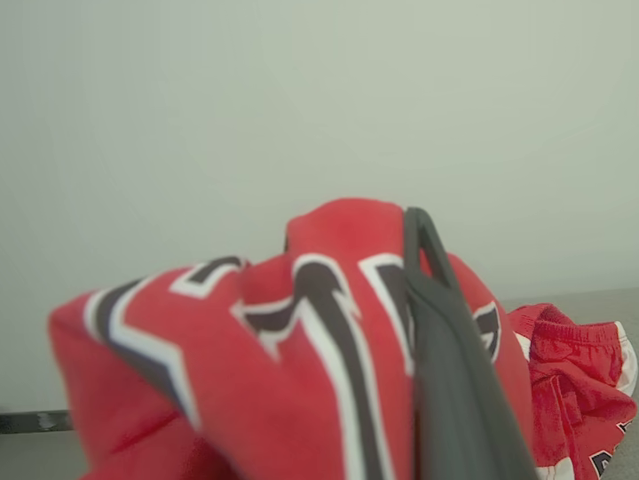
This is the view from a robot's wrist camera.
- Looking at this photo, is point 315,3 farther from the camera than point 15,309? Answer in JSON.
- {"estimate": false}
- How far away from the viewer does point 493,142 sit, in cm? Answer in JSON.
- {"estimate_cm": 76.9}
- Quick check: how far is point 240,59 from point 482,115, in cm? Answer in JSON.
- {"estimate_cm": 42.7}
